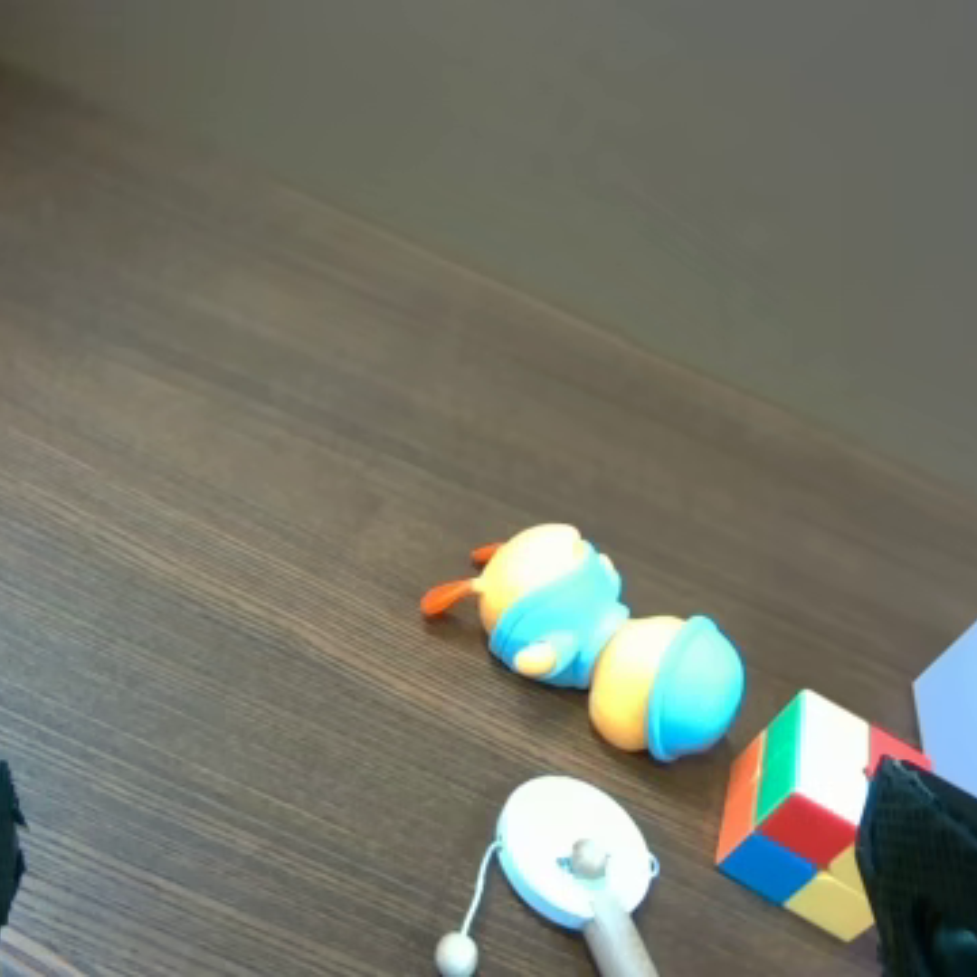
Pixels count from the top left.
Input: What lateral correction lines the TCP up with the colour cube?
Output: right 11.7 cm
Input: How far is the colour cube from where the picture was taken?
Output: 28.3 cm
